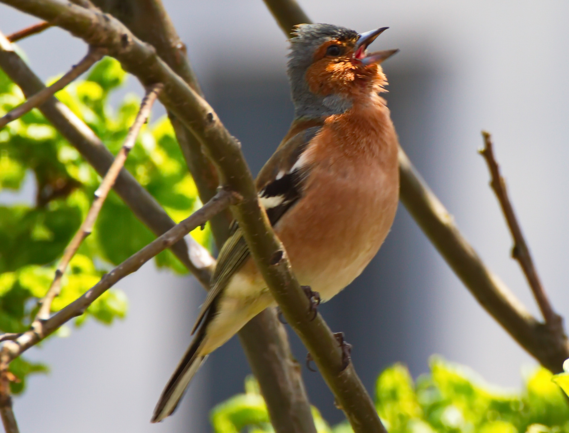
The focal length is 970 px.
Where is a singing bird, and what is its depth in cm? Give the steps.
Location: (310, 189)
Edge pixels: (163, 419), (385, 29)
Span in the image = sqrt((385 - 163)**2 + (419 - 29)**2) = 449 px
Real span ~ 14.2 cm
Distance from the camera = focal length * real span / span in the image = 970 * 14.2 / 449 = 30.7 cm
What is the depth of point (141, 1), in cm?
30.5
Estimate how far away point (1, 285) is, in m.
0.292
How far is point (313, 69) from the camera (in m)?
0.347
